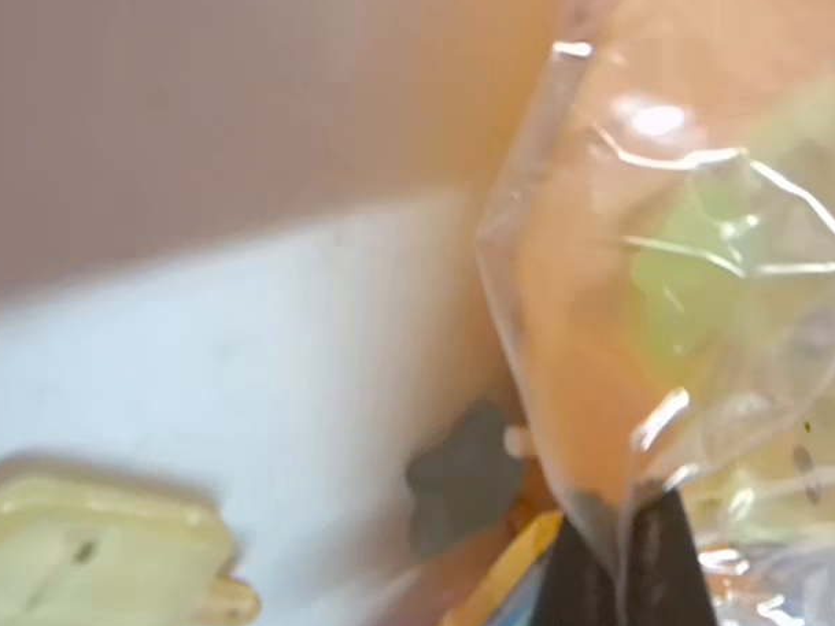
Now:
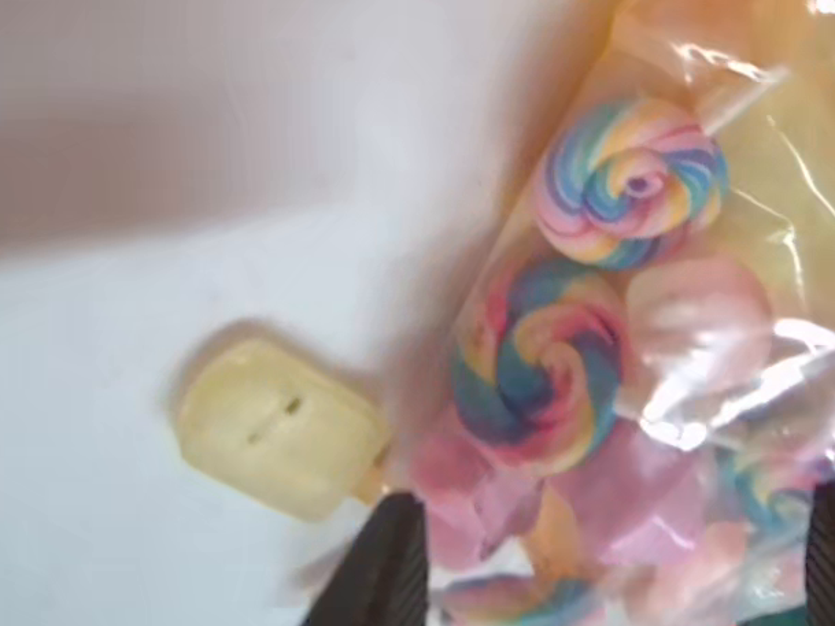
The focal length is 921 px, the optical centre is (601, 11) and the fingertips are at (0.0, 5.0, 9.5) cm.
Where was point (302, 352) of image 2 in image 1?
[99, 475]
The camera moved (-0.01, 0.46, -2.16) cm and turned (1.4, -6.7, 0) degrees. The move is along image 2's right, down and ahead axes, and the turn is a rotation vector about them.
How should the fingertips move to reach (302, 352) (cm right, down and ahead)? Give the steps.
In image 1: (99, 475)
Lens distortion: small
Without the rotation = (99, 475) rotated by (-1.4, 6.7, 0) degrees = (226, 477)
Disparity in y = 477 − 352 = 125 px
Pixels from centre = 477 − 11 = 466 px
Depth = (focal length × move down − pixels from centre × move ahead) / disparity = (921 × 0.46 − 466 × (-2.16)) / 125 = (423.66 − (-1006.56)) / 125 = 1430.22 / 125 = 11.4 cm
Right of the camera ≈ -3.7 cm
Down from the camera ≈ 4.0 cm
From the fingertips = (right, down, depth) − fingertips = (-3.7, 4.0, 11.4) − (0.0, 5.0, 9.5) = (-3.7, -1.0, 1.9) cm
Is that point where the fingertips would close? no
